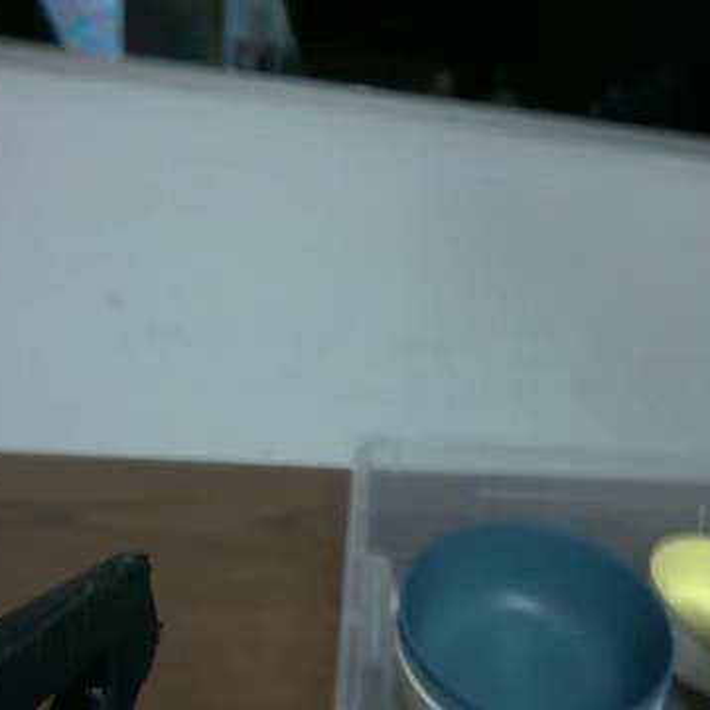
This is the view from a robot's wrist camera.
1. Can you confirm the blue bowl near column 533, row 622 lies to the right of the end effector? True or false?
True.
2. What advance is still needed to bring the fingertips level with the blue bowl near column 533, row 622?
248 millimeters.
